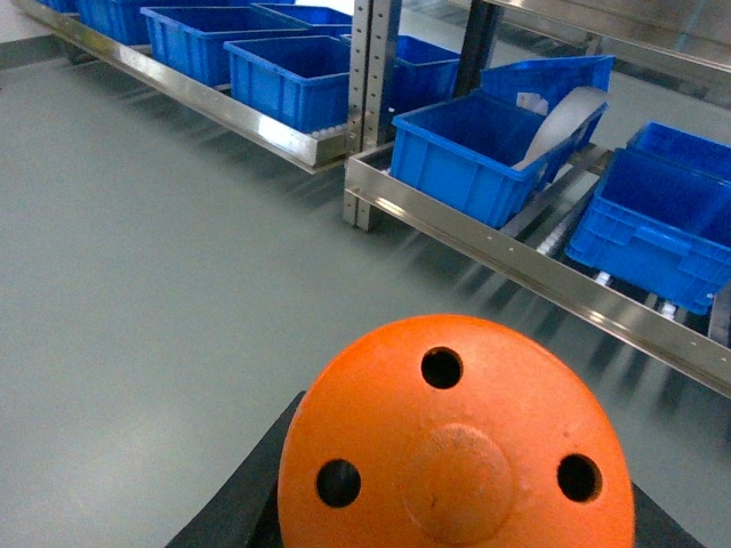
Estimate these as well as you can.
I need to know which of the spot at pixel x=507, y=170 and the orange cap near x=457, y=444 is farther from the camera. Use a full sentence. Answer: Between the spot at pixel x=507, y=170 and the orange cap near x=457, y=444, the more distant from the lens is the spot at pixel x=507, y=170.
I need to know which of the spot at pixel x=364, y=142 and the spot at pixel x=334, y=411 is farther from the camera. Use a full sentence. Answer: Between the spot at pixel x=364, y=142 and the spot at pixel x=334, y=411, the more distant from the lens is the spot at pixel x=364, y=142.
I need to know which of the spot at pixel x=411, y=218 and the spot at pixel x=578, y=531 is farther from the camera. Use a full sentence. Answer: Between the spot at pixel x=411, y=218 and the spot at pixel x=578, y=531, the more distant from the lens is the spot at pixel x=411, y=218.
Depth of the spot at pixel x=340, y=163 from the viewer? Use a full sentence. Answer: Measured from the camera, the spot at pixel x=340, y=163 is 142.4 centimeters away.
Camera distance of the spot at pixel x=243, y=48? Use a full sentence. Answer: The camera's distance to the spot at pixel x=243, y=48 comes out to 145.5 centimeters.
How far off is the orange cap near x=457, y=444 from the spot at pixel x=411, y=218? Use a full sentence. Answer: The direct distance between the spot at pixel x=411, y=218 and the orange cap near x=457, y=444 works out to 116.5 centimeters.
